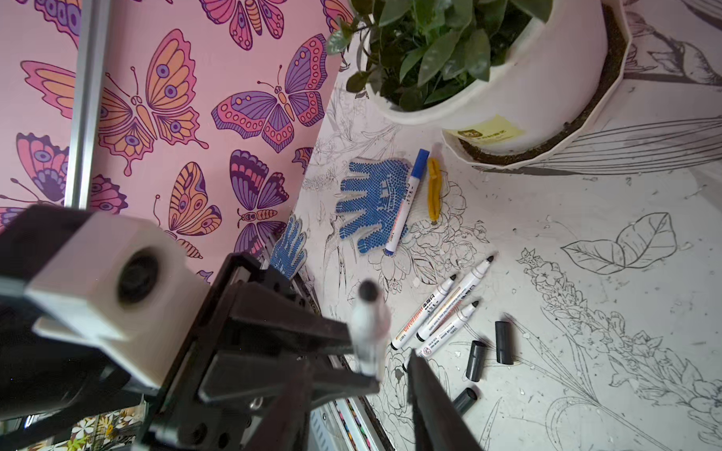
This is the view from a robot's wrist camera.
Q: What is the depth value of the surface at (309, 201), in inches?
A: The depth is 23.4 inches.
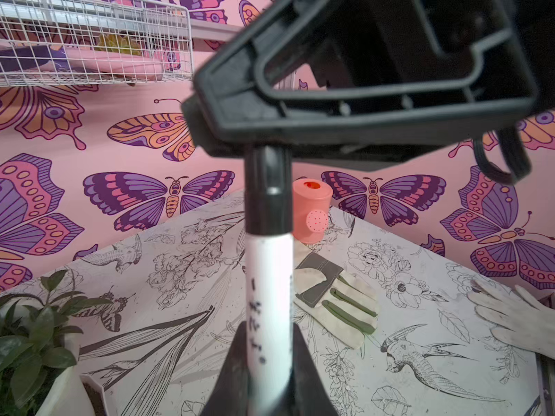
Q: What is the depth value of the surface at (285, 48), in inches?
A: The depth is 2.2 inches.
